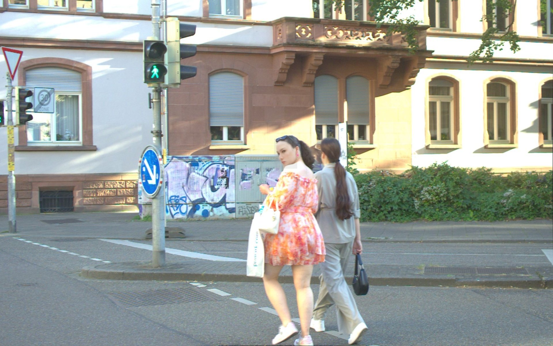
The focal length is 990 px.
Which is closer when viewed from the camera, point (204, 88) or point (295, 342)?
point (295, 342)

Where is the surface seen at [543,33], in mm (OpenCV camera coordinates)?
(9496, -4764, 34850)

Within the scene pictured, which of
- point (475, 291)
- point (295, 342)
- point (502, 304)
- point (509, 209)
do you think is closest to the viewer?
point (295, 342)

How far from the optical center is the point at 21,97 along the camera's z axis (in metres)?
22.2

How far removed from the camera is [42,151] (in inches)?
1087

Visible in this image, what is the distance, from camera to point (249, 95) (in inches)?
1190

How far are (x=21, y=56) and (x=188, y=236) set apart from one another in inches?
222

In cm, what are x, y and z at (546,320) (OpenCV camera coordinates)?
(260, 143, 942)

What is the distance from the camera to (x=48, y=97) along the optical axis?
75.2 ft

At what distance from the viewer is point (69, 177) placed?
27830 mm

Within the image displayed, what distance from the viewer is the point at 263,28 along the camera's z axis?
30.2m

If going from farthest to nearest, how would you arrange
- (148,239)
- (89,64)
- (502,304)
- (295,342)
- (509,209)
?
(89,64) → (509,209) → (148,239) → (502,304) → (295,342)

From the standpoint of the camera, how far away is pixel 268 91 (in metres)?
30.3

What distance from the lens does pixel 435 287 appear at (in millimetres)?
11489

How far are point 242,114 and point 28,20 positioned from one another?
692 cm

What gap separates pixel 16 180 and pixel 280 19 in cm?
938

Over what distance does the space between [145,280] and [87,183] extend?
53.8 feet

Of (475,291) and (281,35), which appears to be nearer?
(475,291)

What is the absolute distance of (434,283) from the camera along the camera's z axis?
11487 mm

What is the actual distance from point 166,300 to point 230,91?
64.0 feet

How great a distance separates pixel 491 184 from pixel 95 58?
471 inches

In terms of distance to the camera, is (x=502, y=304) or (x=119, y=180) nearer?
(x=502, y=304)

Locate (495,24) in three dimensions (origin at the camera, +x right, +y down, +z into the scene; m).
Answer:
(7.61, -4.96, 34.04)
